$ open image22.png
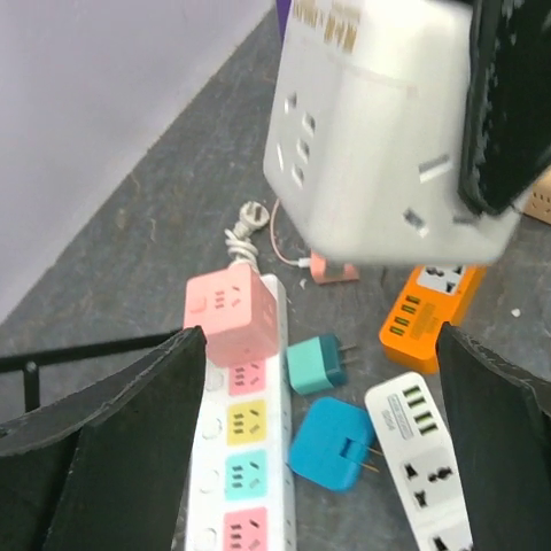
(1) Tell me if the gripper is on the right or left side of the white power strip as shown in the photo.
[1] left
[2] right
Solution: 1
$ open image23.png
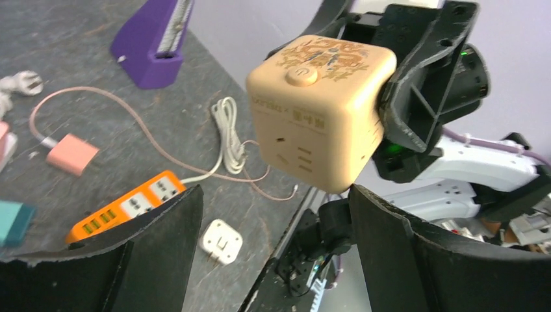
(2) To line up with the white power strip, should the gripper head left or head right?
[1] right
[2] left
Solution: 2
